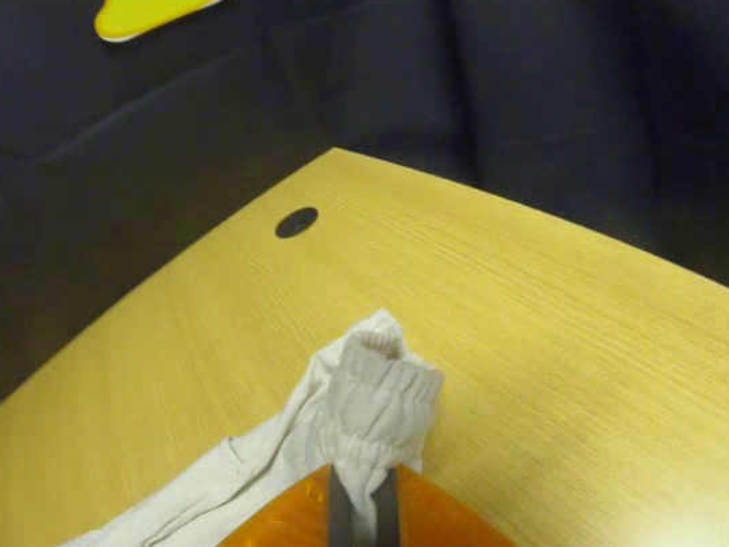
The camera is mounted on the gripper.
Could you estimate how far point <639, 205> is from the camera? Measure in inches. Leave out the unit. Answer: 20.4
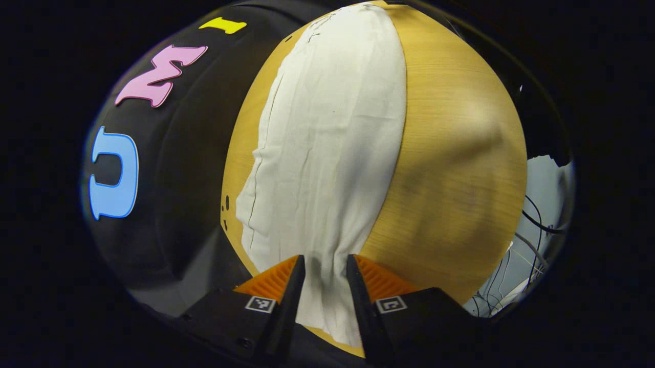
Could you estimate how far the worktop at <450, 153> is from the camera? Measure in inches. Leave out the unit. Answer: 3.6
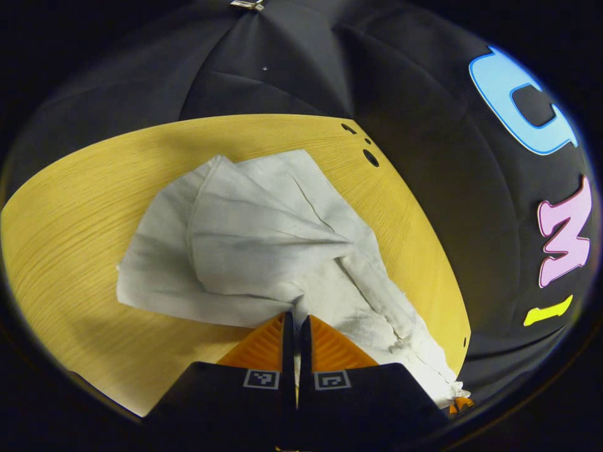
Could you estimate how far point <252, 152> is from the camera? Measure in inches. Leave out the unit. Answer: 7.9
